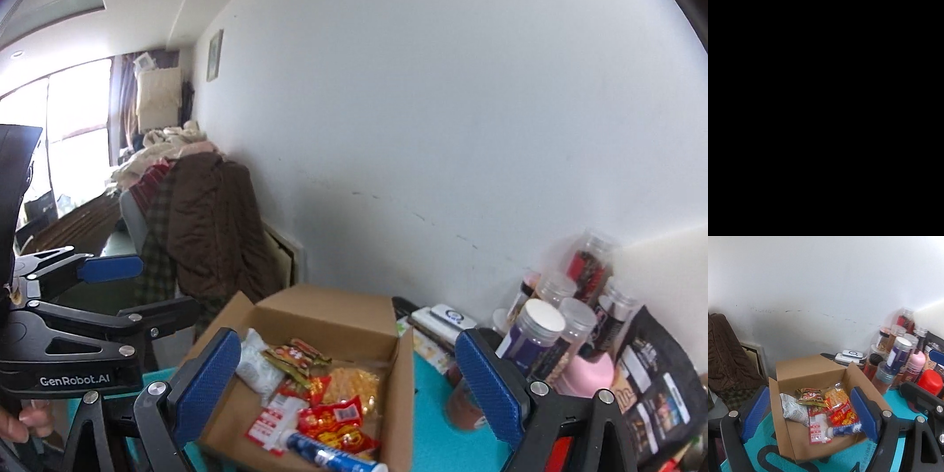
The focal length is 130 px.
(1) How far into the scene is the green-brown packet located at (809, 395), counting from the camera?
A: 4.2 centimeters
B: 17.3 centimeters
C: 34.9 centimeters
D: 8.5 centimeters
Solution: C
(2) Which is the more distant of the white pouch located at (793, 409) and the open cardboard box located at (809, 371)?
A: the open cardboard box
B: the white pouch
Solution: A
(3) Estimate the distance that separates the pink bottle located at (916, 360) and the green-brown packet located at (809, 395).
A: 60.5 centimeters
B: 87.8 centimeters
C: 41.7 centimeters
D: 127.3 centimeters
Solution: C
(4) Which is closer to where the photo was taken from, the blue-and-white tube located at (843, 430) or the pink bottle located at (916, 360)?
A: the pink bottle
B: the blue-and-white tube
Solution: B
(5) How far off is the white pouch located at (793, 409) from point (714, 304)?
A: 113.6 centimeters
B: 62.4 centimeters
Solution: A
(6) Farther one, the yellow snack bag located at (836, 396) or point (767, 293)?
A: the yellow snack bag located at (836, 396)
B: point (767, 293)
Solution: B
